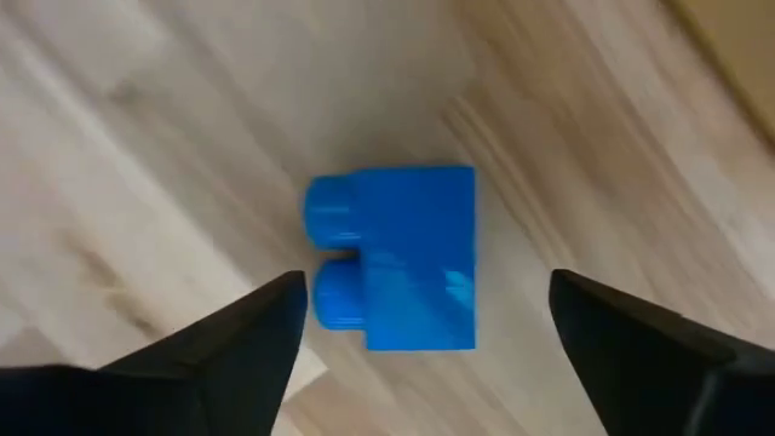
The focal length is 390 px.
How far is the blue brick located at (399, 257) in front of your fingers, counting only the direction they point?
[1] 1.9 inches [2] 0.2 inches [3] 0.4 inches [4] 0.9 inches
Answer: 4
